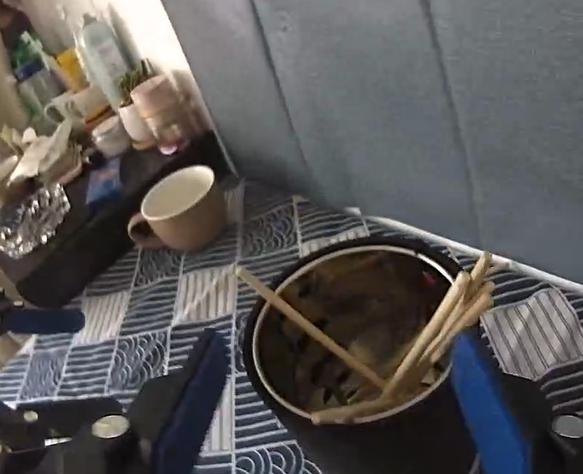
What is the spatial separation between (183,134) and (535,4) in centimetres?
51.2

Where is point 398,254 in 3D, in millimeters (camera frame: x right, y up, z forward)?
(53, -9, 223)

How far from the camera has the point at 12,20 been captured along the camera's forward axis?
901 millimetres

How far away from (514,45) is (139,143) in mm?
573

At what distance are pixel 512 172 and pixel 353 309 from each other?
0.17 metres

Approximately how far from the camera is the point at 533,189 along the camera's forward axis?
0.30 m

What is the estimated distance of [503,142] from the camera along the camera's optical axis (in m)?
0.30

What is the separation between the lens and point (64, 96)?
804 mm

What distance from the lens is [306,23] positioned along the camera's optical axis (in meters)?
0.36

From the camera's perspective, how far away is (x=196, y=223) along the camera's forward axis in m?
0.53

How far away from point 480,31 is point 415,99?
0.09 meters

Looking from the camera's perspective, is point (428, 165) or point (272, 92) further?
point (272, 92)

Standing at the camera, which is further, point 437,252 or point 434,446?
point 437,252

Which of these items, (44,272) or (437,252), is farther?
(44,272)

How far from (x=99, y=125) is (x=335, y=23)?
1.654 ft

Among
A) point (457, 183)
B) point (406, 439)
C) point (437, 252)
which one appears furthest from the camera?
point (457, 183)

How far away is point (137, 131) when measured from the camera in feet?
2.16

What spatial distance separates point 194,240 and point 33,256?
9.12 inches

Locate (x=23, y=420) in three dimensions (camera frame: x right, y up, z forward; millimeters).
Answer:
(-121, -82, 167)

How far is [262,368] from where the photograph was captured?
0.20 metres

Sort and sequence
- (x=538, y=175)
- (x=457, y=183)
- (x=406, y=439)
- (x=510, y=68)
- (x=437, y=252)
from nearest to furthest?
(x=406, y=439), (x=437, y=252), (x=510, y=68), (x=538, y=175), (x=457, y=183)

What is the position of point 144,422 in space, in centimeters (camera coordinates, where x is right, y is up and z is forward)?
(-3.1, -3.8, 8.5)

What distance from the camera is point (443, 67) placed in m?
0.29
